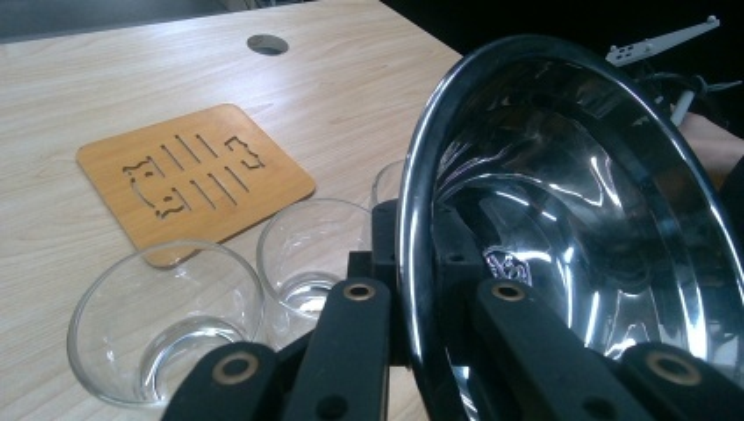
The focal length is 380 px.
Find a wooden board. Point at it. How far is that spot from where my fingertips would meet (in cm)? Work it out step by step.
Where the fingertips would meet: pixel (405, 235), depth ≈ 11.4 cm
Wooden board: pixel (195, 176), depth ≈ 30.7 cm
Forward = object depth − fingertip depth = 30.7 − 11.4 = 19.3 cm
Right of the fingertips ≈ -15.3 cm
Down from the fingertips ≈ -3.5 cm
Distance = √(forward² + right² + down²) = √(19.3² + (-15.3)² + (-3.5)²) = 24.9 cm
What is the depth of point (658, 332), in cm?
15.6
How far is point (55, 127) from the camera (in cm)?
31.2
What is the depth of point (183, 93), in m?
0.373
